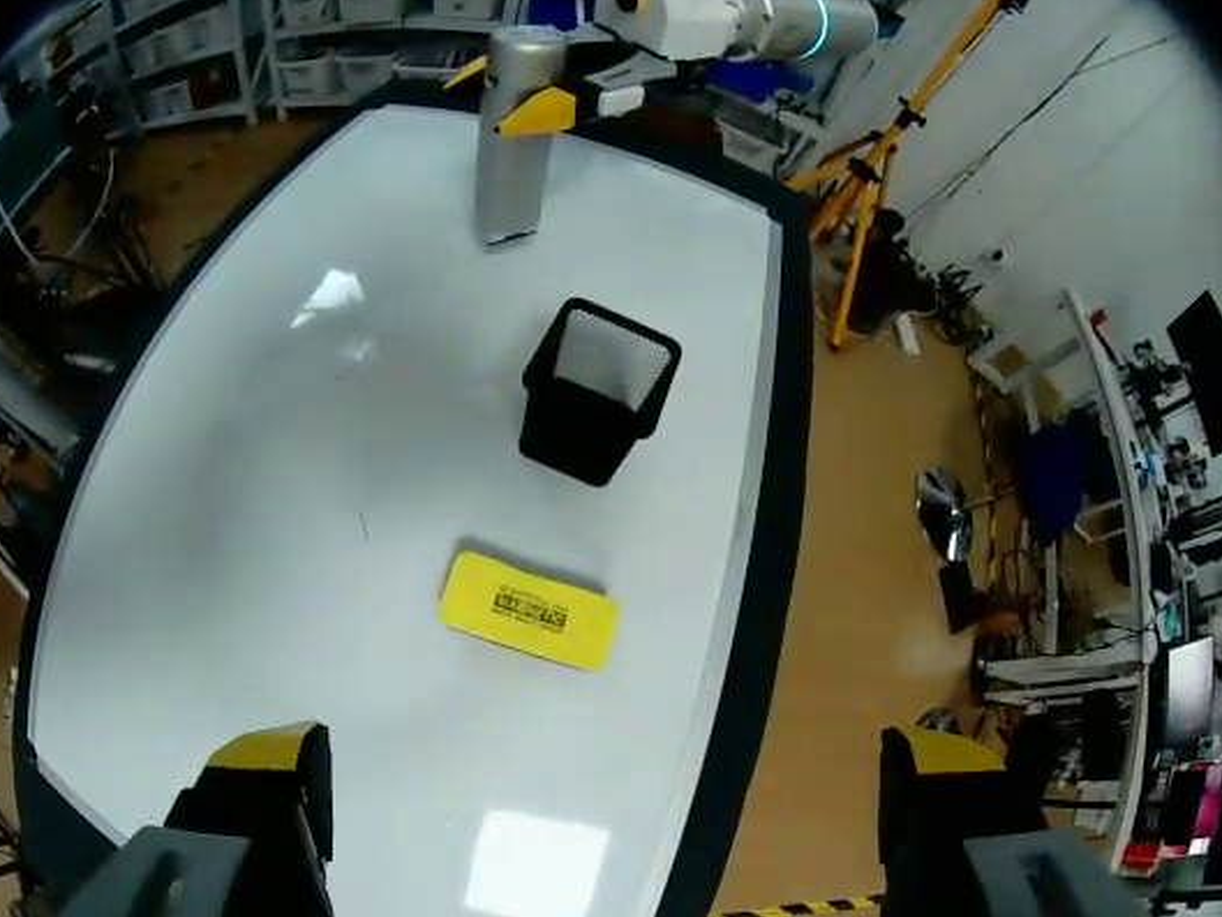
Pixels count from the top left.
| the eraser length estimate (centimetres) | 11.1 |
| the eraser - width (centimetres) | 4.9 |
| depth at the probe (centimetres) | 26.6 |
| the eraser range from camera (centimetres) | 29.5 |
